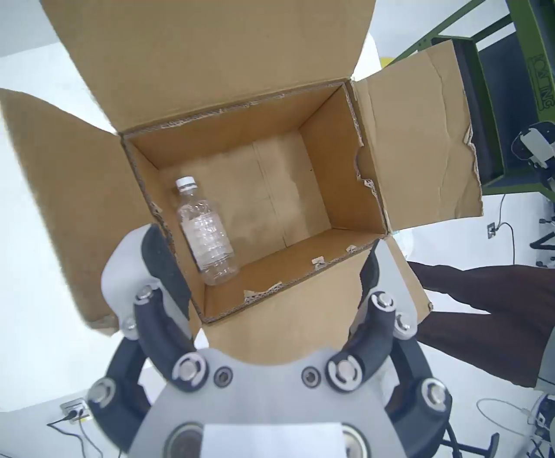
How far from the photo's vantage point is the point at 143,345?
69mm

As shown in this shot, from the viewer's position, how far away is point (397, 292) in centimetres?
8.9

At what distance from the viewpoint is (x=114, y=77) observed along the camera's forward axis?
0.167 m

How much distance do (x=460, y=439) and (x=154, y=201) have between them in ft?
8.766

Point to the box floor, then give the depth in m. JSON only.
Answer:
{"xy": [278, 186], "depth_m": 0.420}

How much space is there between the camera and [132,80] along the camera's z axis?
0.175 meters

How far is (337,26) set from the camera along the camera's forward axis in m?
0.210

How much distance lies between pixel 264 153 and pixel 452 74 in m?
0.297

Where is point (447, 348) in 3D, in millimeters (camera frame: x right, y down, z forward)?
(615, 403, 669)

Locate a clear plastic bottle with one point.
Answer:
(207,234)

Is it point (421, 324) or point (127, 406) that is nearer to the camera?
point (127, 406)

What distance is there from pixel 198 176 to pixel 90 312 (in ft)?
0.992

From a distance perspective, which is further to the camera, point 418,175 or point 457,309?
point 457,309

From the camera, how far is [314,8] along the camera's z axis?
0.187 metres

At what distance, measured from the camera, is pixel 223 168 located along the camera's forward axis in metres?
0.387

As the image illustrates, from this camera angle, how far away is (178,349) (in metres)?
0.067

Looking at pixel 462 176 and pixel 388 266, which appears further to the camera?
pixel 462 176

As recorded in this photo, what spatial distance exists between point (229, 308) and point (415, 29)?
2.115m

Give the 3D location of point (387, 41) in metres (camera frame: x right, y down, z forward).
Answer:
(0.751, -1.210, 1.218)
